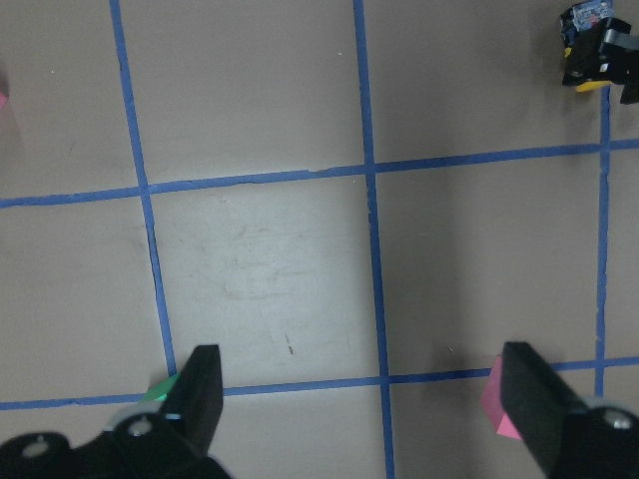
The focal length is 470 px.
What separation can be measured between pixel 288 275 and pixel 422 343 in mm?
167

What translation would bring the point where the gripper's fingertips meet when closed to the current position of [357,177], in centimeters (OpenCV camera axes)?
(2.0, -10.2, 32.6)

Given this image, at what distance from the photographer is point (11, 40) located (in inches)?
18.35

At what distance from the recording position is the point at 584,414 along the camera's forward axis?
4.15 inches

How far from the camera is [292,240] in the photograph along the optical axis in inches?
19.67

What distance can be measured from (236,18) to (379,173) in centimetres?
20.9

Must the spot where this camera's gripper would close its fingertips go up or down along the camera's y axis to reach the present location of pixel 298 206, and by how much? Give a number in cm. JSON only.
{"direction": "up", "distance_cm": 7.2}

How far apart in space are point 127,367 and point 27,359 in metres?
0.116

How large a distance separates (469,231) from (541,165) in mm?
98

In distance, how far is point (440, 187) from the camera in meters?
0.485

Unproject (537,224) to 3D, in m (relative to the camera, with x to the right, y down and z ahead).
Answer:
(0.221, -0.015, 0.491)

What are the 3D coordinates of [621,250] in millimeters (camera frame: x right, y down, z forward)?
(312, 14, 494)

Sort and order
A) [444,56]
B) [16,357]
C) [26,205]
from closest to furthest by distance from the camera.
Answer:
[444,56] < [26,205] < [16,357]

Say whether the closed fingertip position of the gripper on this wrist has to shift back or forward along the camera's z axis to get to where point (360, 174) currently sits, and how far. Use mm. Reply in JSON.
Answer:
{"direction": "forward", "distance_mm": 325}

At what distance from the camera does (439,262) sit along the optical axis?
0.501m

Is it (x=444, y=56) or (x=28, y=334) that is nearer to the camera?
(x=444, y=56)

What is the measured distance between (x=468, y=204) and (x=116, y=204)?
372mm

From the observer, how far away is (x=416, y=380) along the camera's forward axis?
527mm

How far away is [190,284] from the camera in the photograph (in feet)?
1.677

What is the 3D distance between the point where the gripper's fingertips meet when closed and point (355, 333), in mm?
365

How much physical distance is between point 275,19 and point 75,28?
200 mm

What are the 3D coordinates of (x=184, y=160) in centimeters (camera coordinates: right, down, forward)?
(-14.9, -8.1, 48.6)

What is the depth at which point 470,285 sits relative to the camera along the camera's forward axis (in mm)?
505

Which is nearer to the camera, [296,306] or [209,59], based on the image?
[209,59]

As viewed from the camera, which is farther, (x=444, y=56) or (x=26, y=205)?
(x=26, y=205)

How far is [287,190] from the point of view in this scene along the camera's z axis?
1.605 feet

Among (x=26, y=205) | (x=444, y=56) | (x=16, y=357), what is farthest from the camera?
(x=16, y=357)
